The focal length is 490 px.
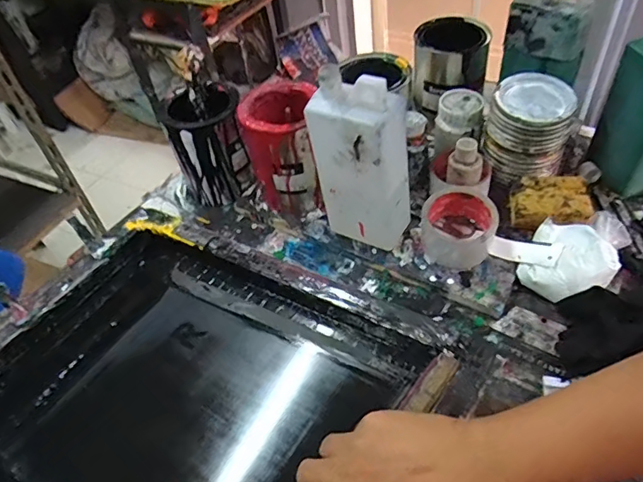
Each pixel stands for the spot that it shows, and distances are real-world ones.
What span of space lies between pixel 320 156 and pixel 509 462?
1.237ft

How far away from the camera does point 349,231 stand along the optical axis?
0.639 metres

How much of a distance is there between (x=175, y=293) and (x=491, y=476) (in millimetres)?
442

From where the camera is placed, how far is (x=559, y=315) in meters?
0.542

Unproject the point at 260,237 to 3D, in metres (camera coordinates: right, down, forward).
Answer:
(-0.085, -0.005, 0.700)

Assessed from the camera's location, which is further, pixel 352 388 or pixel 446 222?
pixel 446 222

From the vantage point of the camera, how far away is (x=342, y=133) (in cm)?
51.7

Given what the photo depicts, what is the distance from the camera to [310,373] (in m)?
0.506

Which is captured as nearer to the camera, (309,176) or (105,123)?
(309,176)

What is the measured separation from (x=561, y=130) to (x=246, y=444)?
51.3cm

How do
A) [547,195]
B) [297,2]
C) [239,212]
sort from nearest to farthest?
[547,195] → [239,212] → [297,2]

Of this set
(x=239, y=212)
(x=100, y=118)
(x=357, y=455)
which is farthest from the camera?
(x=100, y=118)

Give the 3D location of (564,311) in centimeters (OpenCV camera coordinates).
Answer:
(27.7, 8.1, 53.9)

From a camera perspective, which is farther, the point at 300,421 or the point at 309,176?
the point at 309,176

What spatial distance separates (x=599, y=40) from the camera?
1.678 m

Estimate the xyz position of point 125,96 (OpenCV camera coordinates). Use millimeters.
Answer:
(-914, -680, 2396)

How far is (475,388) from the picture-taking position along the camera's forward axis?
0.429 metres

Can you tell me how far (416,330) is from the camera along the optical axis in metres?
0.479

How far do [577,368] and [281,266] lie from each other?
1.126 ft

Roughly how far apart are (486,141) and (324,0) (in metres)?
1.748

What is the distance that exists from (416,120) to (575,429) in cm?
42.8

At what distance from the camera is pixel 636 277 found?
56.0 cm

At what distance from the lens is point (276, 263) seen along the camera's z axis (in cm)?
58.5
